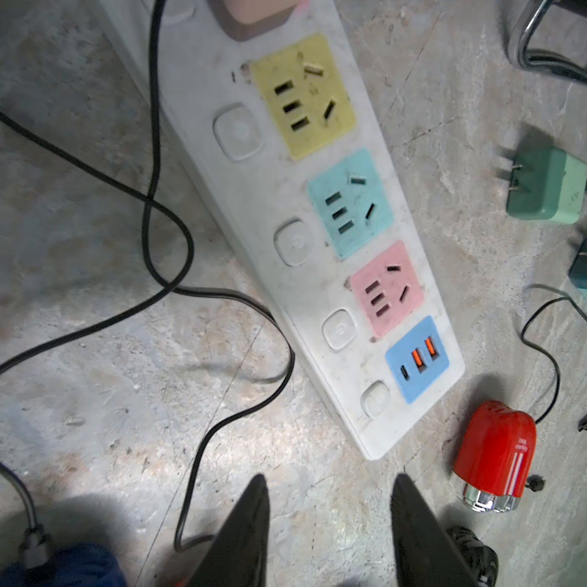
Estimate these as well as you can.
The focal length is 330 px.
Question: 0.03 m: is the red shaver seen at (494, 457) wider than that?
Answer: Yes.

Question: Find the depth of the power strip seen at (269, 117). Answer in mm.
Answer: It's about 122 mm away.

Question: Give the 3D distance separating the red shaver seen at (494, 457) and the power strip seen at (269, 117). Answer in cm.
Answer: It's about 23.3 cm.

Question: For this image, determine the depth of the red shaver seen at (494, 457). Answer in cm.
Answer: I'd say 22.1 cm.

